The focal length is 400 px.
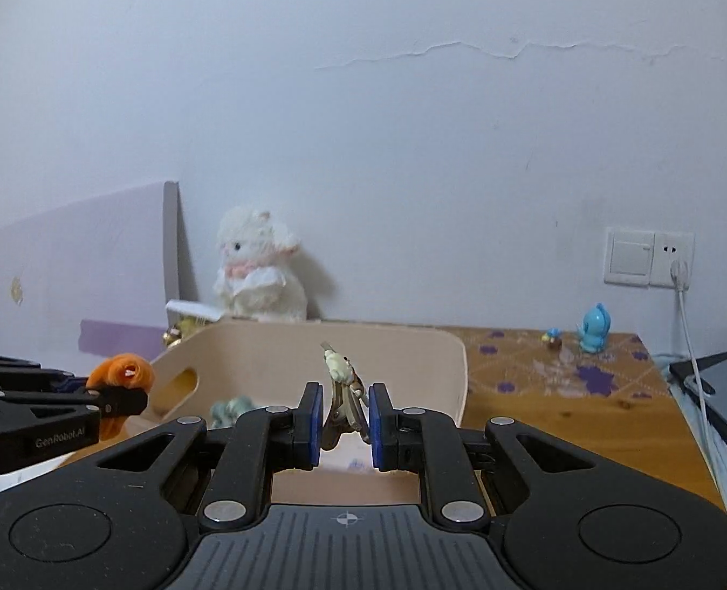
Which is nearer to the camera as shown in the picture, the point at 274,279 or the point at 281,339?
the point at 281,339

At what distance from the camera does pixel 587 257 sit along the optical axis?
1.915 ft

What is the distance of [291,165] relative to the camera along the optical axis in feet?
2.221

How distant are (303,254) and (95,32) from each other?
0.810 metres

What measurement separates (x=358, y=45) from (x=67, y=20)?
88.5cm

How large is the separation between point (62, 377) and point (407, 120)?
579mm

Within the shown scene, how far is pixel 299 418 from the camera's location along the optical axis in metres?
0.101

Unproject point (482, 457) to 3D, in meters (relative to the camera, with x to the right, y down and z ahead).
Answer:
(0.028, 0.038, 0.086)

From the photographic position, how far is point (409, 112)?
591 millimetres

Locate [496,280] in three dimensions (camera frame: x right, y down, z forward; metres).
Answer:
(0.220, -0.024, 0.644)

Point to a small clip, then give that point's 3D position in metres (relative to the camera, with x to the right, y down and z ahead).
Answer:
(343, 391), at (-0.007, 0.034, 0.139)

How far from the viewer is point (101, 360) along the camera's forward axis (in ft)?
2.800

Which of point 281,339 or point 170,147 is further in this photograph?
point 170,147

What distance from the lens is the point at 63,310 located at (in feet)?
2.888

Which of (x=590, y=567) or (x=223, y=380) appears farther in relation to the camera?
(x=223, y=380)

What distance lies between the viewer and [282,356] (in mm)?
462

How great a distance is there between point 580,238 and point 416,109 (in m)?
0.332

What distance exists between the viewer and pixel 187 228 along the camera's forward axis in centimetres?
78.4
